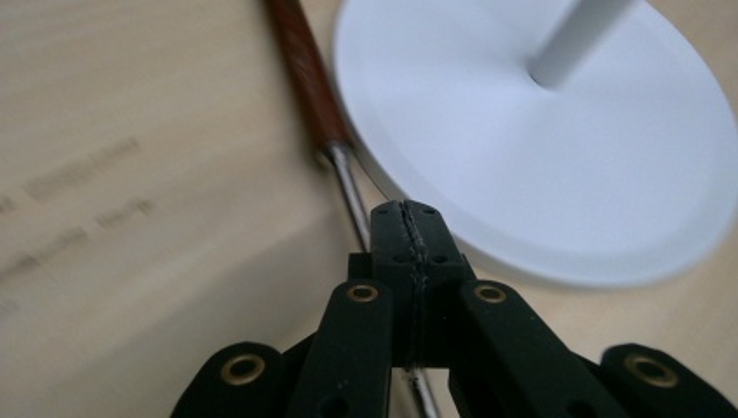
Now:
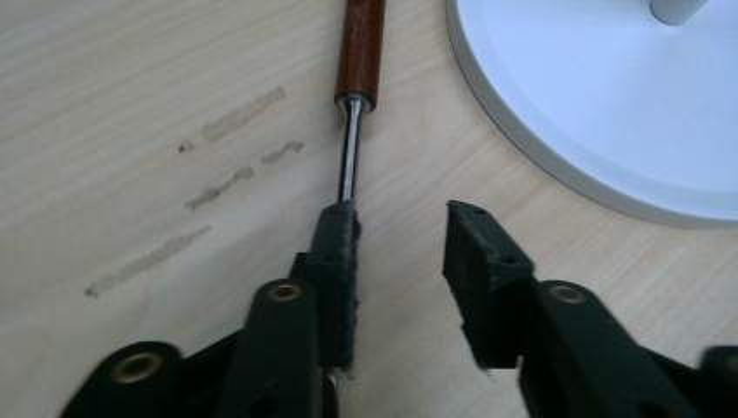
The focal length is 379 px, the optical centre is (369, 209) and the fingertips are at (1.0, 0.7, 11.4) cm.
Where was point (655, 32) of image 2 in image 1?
[532, 92]
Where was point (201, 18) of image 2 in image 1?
[49, 58]
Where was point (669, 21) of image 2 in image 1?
[545, 82]
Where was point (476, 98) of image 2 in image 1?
[355, 156]
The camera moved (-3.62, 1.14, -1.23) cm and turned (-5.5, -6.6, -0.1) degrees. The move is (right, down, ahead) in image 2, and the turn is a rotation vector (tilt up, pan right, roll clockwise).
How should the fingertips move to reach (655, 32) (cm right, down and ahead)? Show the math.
Match in image 1: (532, 92)
Lens distortion: small
Without the rotation = (532, 92) rotated by (5.5, 6.6, 0.1) degrees = (594, 43)
Disparity in x = 594 - 655 = -61 px
Pixels from centre = 594 - 369 = 225 px
Depth = (focal length * move right - pixels from centre * move ahead) / disparity = (379 * (-3.62) - 225 * (-1.23)) / (-61) = (-1371.98 - (-276.75)) / (-61) = -1095.23 / (-61) = 18.0 cm
Right of the camera: about 13.8 cm
Down from the camera: about -8.5 cm
Offset = (right, down, depth) - fingertips = (13.8, -8.5, 18.0) - (1.0, 0.7, 11.4) = (12.8, -9.2, 6.6) cm
Between the fingers? no
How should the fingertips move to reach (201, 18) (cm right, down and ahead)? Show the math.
Match in image 1: (49, 58)
Lens distortion: small
Without the rotation = (49, 58) rotated by (5.5, 6.6, 0.1) degrees = (107, 29)
Disparity in x = 107 - 201 = -94 px
Pixels from centre = 107 - 369 = -262 px
Depth = (focal length * move right - pixels from centre * move ahead) / disparity = (379 * (-3.62) - (-262) * (-1.23)) / (-94) = (-1371.98 - 322.26) / (-94) = -1694.24 / (-94) = 18.0 cm
Right of the camera: about -8.1 cm
Down from the camera: about -9.2 cm
Offset = (right, down, depth) - fingertips = (-8.1, -9.2, 18.0) - (1.0, 0.7, 11.4) = (-9.1, -9.9, 6.6) cm
Between the fingers? no
